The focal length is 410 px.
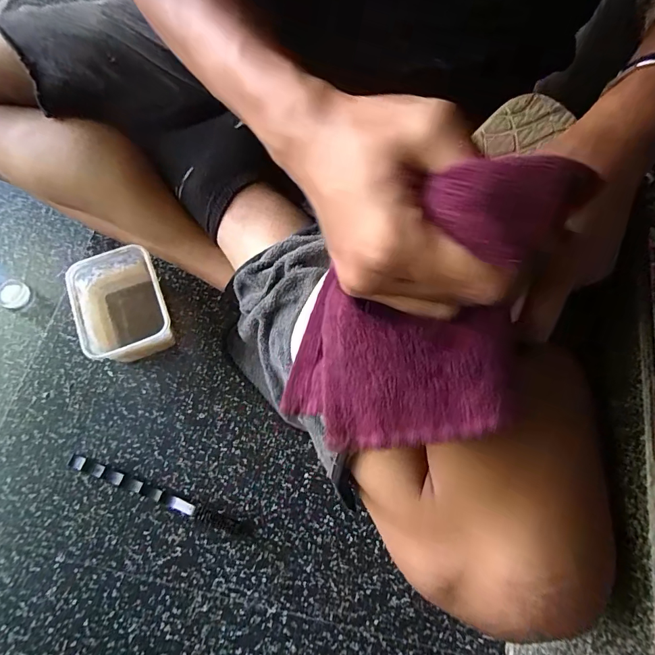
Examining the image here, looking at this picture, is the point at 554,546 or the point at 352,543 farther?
the point at 352,543

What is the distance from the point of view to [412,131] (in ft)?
0.54

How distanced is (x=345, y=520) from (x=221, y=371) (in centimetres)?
18.8

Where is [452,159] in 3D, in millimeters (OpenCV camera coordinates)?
(49, -66, 160)

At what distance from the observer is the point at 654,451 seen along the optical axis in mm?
238

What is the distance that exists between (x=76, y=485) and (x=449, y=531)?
34.4 centimetres

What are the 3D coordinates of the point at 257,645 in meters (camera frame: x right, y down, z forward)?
(-0.058, 0.266, 0.347)

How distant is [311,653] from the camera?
34.6 cm

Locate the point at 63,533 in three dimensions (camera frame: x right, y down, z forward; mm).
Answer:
(-239, 186, 376)

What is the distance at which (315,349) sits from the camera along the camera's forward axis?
251 mm

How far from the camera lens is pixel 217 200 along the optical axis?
0.37 metres

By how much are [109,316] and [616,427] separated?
0.45 m

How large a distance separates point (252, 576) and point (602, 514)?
28.1 centimetres

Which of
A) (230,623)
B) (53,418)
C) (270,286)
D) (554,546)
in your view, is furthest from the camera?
(53,418)

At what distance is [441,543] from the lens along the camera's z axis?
23.1 centimetres

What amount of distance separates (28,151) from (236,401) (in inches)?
11.55

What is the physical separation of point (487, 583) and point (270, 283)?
230mm

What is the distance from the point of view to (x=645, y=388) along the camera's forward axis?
0.26 m

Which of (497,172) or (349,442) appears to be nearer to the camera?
(497,172)

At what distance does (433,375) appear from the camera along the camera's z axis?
20.1cm

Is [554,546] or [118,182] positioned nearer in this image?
[554,546]

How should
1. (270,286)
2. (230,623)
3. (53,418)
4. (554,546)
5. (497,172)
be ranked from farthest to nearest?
(53,418), (230,623), (270,286), (554,546), (497,172)

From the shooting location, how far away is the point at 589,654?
10.04 inches
